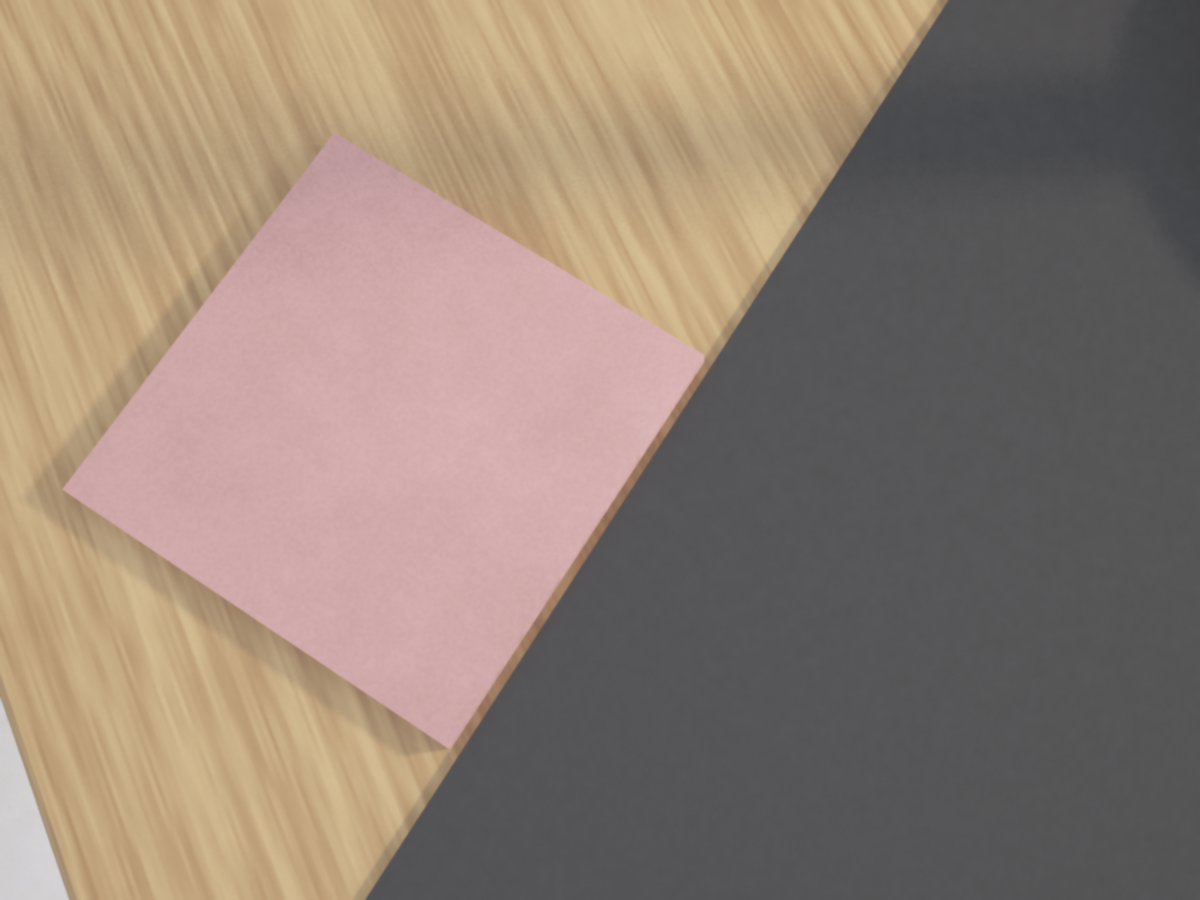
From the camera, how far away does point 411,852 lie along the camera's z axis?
216mm

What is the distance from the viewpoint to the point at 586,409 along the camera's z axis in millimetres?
232

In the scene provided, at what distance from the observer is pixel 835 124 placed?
25.1 centimetres

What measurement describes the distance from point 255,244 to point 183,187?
0.02 meters

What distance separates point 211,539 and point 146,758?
0.123ft

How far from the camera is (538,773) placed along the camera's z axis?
22.0 centimetres

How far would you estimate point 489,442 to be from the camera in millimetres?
231

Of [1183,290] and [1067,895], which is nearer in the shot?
[1067,895]

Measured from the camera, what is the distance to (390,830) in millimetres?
219

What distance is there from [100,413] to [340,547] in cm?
5.1

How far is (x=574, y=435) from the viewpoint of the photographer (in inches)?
9.10

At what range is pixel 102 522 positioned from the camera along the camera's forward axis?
0.23 meters

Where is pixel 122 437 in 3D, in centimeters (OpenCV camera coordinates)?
(-8.3, -0.2, 23.1)

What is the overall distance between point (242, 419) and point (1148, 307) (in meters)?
0.16

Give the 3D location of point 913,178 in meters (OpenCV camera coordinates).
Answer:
(0.058, -0.050, 0.246)
